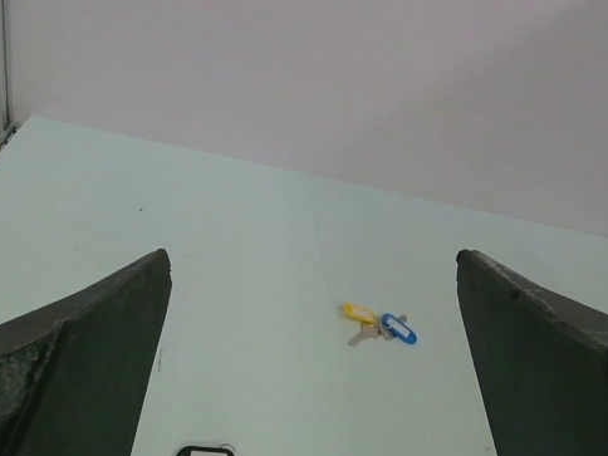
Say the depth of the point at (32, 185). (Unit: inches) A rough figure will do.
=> It's 23 inches away.
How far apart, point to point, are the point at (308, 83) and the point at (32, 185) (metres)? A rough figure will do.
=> I get 0.39 metres.
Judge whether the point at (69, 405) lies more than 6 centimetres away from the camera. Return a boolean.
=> true
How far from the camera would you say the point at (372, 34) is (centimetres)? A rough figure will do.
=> Maybe 66 centimetres.
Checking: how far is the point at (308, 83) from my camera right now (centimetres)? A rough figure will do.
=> About 70 centimetres from the camera.
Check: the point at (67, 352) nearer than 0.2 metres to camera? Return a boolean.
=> true
